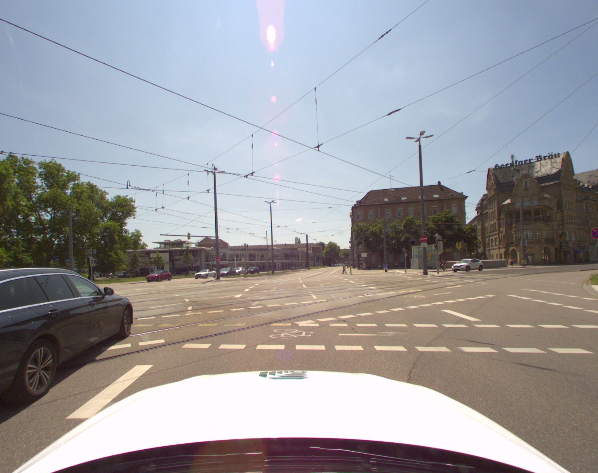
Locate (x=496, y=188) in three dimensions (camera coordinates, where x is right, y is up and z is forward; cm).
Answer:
(5203, 1215, 8345)

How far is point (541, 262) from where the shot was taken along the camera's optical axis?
6461cm

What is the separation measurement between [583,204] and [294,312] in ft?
345

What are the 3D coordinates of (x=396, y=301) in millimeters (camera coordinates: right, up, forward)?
(3466, -2342, 10719)

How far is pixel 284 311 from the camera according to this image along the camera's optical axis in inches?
348

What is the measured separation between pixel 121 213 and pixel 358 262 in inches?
2134

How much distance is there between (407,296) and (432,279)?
13.2m

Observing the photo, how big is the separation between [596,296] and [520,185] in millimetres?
74266

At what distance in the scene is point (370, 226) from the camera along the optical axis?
6993 cm

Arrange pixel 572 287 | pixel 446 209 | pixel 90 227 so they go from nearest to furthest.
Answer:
pixel 572 287, pixel 90 227, pixel 446 209

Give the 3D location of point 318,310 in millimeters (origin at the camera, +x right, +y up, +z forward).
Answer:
(546, -2238, 8870)

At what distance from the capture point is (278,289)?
680 inches

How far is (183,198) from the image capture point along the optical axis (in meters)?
16.6

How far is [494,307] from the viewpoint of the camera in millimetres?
9553

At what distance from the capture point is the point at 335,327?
6568 millimetres

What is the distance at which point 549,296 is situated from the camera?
39.6ft

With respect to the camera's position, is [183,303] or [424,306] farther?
[183,303]

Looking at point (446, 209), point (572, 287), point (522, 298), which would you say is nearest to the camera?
point (522, 298)

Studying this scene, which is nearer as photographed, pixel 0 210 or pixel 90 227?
pixel 0 210

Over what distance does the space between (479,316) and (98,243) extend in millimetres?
58342

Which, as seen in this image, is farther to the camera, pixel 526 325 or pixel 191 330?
pixel 526 325

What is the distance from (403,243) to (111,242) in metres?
59.1

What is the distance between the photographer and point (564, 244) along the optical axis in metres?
71.4
